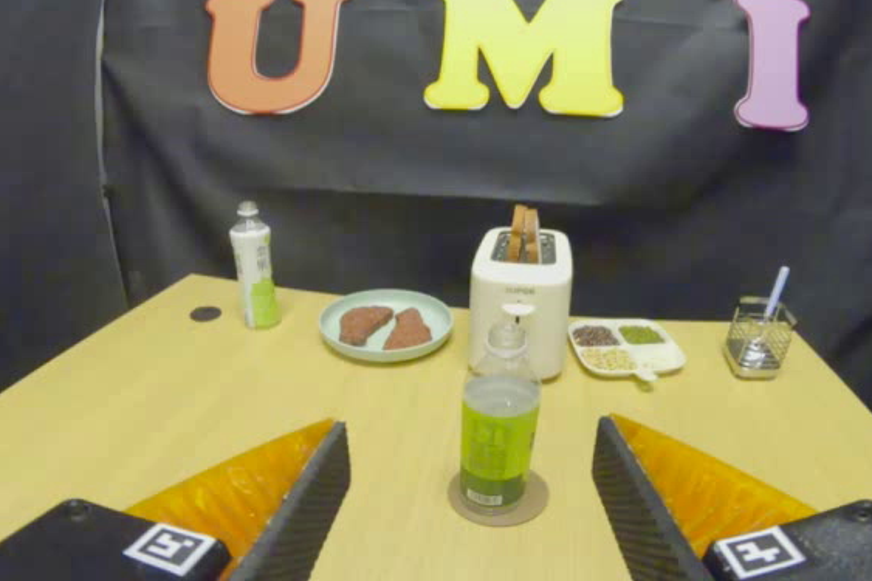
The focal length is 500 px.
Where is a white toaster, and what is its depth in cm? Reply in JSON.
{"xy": [505, 281], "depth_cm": 55.0}
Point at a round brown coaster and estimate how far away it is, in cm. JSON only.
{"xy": [519, 513], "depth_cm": 36.1}
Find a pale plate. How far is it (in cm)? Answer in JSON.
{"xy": [387, 296], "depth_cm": 76.8}
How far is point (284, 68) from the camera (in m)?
0.826
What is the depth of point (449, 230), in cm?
85.8
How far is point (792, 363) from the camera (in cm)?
62.0
